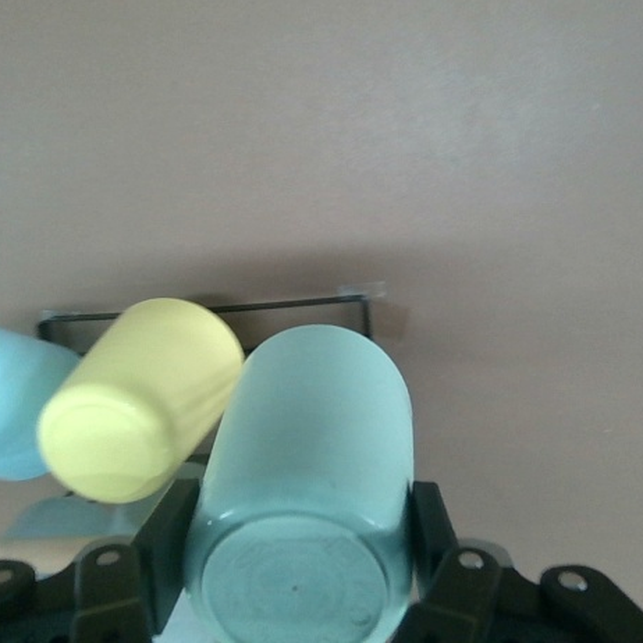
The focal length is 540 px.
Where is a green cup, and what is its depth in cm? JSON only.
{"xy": [299, 450], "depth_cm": 14.0}
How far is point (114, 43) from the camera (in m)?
0.332
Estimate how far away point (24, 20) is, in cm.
33.2
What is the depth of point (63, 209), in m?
0.358
